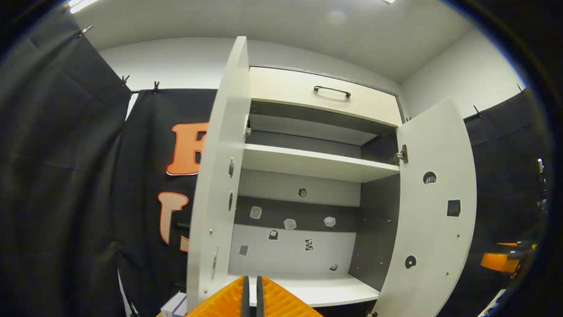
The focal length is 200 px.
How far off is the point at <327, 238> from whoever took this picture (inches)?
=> 24.7 inches
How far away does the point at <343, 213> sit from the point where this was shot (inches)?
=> 25.6 inches
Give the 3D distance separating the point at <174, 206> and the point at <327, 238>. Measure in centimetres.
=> 63.9 centimetres
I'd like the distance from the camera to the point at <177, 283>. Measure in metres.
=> 0.636 metres
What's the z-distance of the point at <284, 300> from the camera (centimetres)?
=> 8.8 centimetres
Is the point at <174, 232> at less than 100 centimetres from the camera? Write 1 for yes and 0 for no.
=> 1
